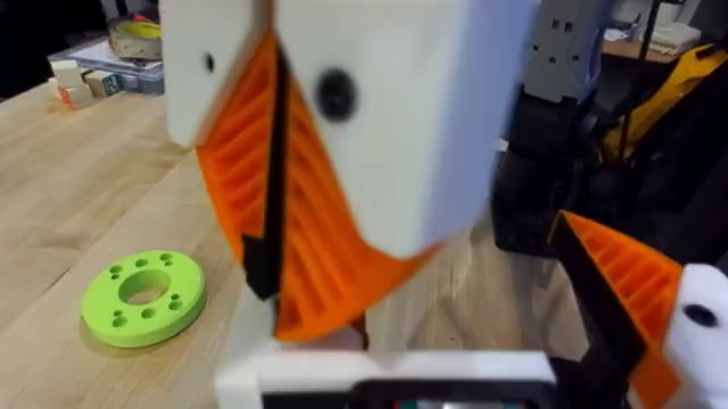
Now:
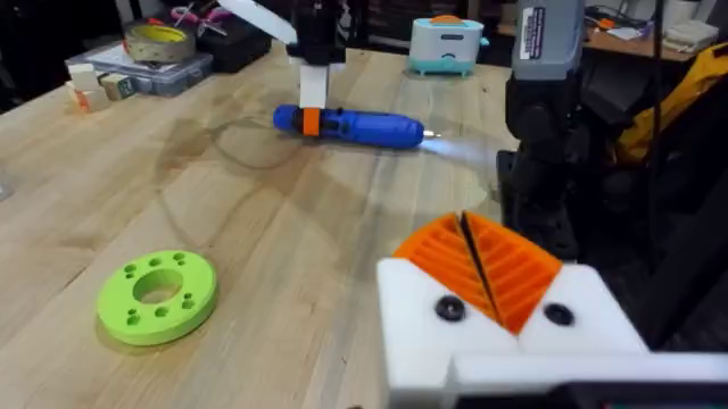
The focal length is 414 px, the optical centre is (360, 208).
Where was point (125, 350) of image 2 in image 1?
[111, 352]
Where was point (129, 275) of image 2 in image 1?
[114, 276]
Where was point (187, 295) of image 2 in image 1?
[174, 296]
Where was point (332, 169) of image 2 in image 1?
hidden
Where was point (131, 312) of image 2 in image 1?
[117, 314]
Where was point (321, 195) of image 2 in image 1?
hidden
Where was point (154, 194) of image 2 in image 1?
[140, 194]
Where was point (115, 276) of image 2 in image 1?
[100, 277]
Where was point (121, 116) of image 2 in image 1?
[106, 114]
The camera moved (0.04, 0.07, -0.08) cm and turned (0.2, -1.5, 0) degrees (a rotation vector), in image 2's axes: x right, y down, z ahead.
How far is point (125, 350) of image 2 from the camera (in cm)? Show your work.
In image 1: (111, 352)
Lens distortion: small
With the camera's turn undone = (111, 352) rotated by (-0.2, 1.5, 0) degrees = (125, 351)
Shift in y = 351 - 350 = 1 px, too small to triangulate
Estimated depth ~ 30.8 cm
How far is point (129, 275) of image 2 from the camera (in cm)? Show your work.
In image 1: (114, 276)
Lens distortion: small
With the camera's turn undone = (114, 276) rotated by (-0.2, 1.5, 0) degrees = (128, 276)
Shift in x = 128 - 129 = -1 px, too small to triangulate
Estimated depth ~ 34.5 cm
